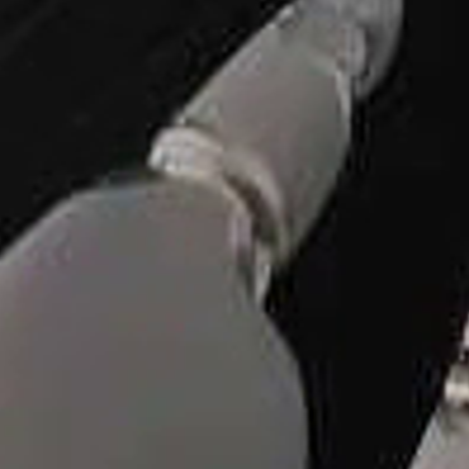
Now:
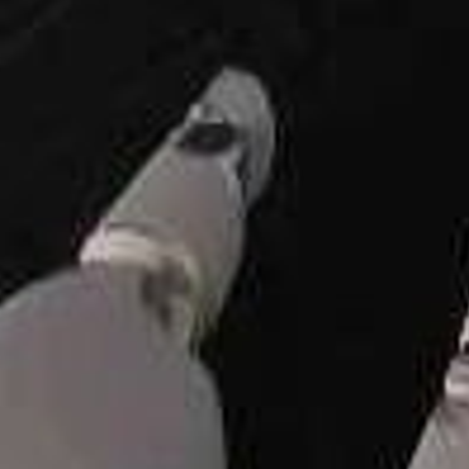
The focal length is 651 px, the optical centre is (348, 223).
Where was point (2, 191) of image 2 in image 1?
[5, 182]
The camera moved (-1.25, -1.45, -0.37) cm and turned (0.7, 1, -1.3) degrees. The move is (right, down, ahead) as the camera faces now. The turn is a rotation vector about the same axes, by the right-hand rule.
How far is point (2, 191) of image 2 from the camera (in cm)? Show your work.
Match in image 1: (5, 182)
Lens distortion: too large to triangulate
Estimated depth ≈ 101.4 cm
